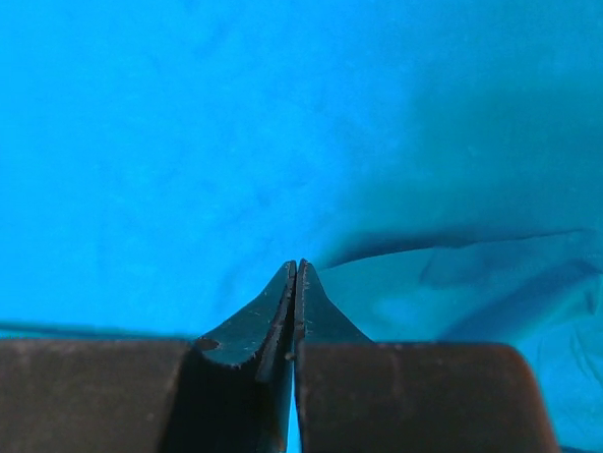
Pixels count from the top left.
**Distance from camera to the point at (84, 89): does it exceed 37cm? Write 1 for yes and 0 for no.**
0

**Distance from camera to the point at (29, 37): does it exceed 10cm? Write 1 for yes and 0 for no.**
1

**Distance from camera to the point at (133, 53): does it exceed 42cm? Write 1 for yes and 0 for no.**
0

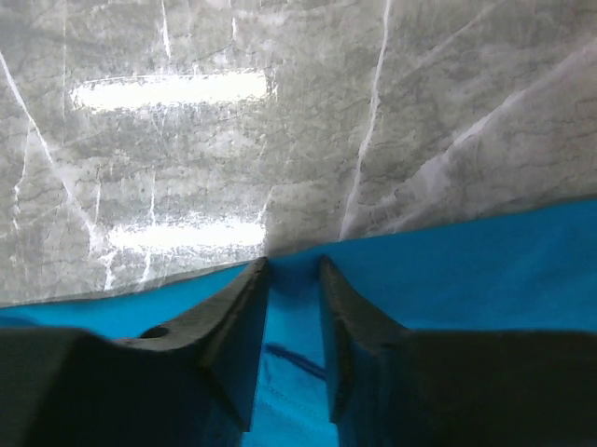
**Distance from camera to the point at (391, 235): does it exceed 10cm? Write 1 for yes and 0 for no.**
1

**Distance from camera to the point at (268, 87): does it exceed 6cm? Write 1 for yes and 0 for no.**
1

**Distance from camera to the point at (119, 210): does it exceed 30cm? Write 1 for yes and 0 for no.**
0

